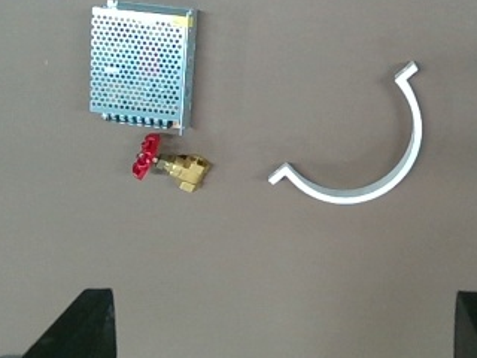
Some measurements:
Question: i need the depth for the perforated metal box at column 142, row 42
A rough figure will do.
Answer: About 23 inches.

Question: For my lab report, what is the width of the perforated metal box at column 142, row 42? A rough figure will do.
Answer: Somewhere near 4 inches.

